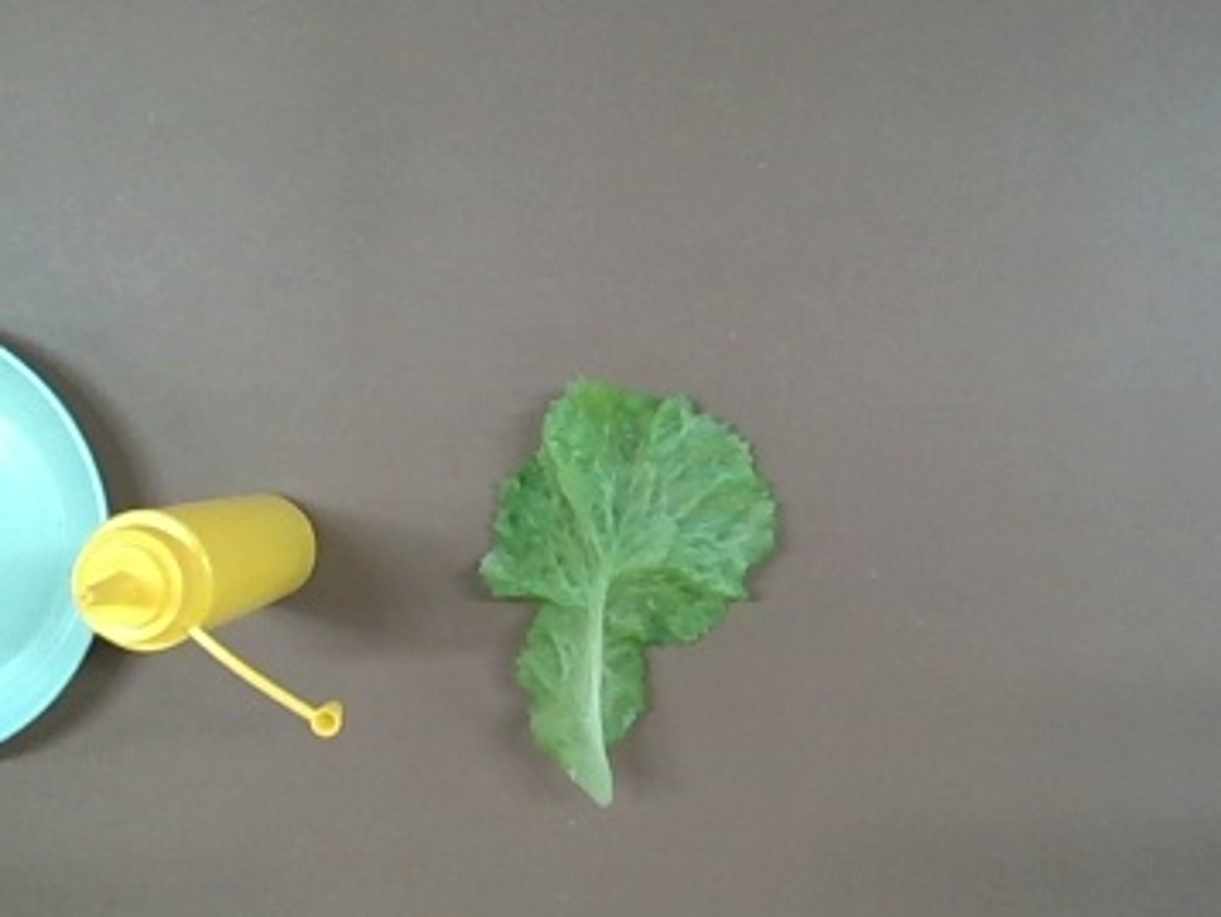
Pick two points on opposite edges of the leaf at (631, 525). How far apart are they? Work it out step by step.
Physical span ≈ 13.7 cm
Endpoints: (524, 686), (705, 415)
Span in the image = √((705 - 524)² + (686 - 415)²) = 326 px
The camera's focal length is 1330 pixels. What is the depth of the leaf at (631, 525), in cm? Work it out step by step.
Distance = focal length × physical span / span in the image = 1330 × 13.7 / 326 = 55.9 cm
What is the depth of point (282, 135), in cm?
56.6
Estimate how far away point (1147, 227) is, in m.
0.547
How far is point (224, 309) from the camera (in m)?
0.574
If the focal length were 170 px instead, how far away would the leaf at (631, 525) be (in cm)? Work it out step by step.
Distance = focal length × physical span / span in the image = 170 × 13.7 / 326 = 7.1 cm
